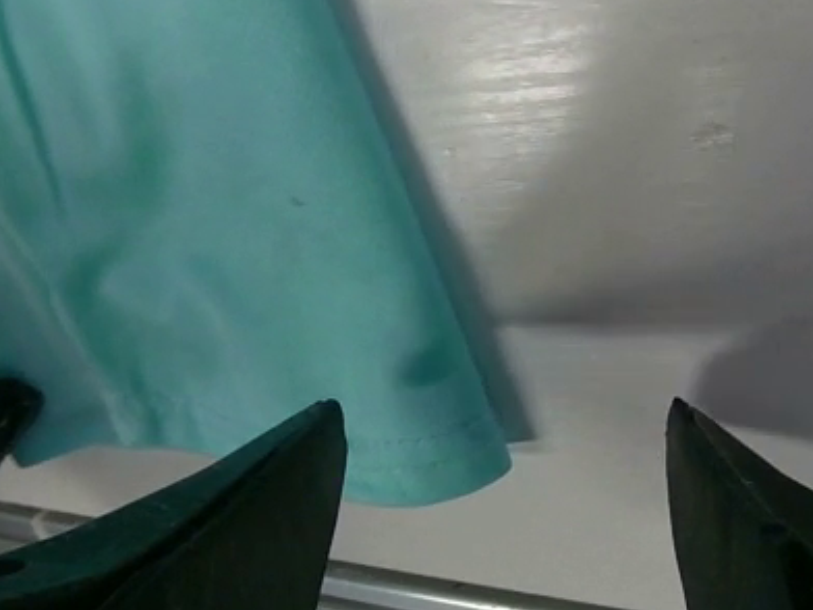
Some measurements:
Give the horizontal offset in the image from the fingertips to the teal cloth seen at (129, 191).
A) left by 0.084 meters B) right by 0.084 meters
A
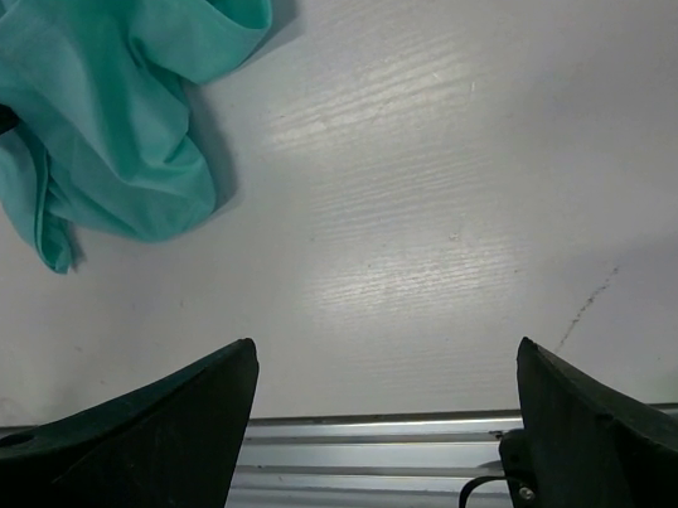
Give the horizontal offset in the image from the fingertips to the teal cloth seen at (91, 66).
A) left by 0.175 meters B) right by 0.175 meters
A
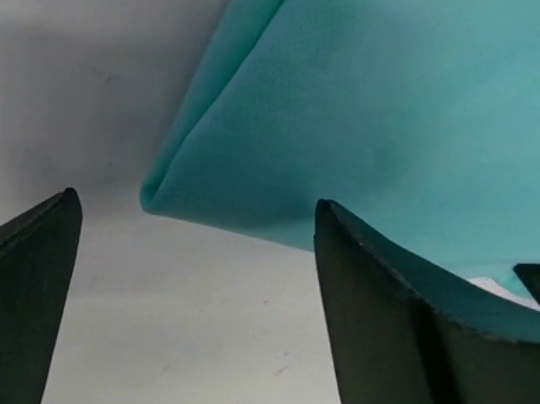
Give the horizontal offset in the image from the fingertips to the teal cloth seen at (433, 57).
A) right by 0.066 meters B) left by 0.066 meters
A
